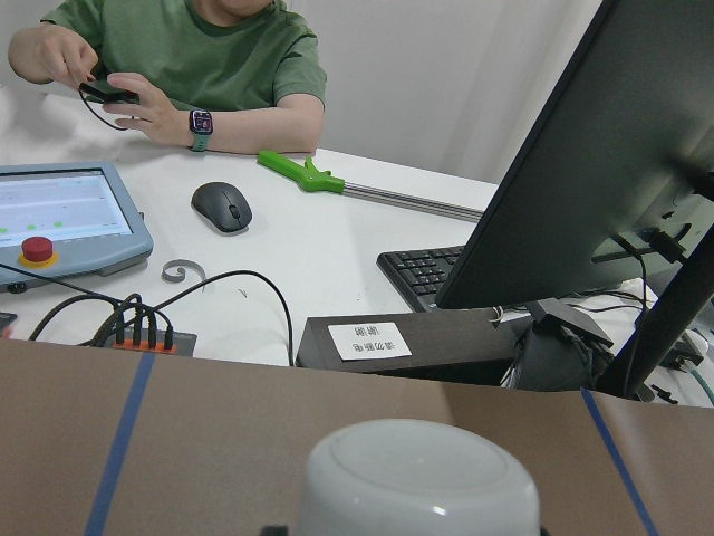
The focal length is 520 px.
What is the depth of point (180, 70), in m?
0.976
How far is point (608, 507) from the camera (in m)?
0.405
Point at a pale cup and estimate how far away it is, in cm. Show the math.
Position in the image: (423, 478)
Opposite edges: (306, 477), (531, 477)
Apparent span = 531 - 306 = 225 px
Actual span ≈ 8.4 cm
Distance = focal length · actual span / apparent span = 520 · 8.4 / 225 = 19.4 cm
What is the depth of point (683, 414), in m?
0.518
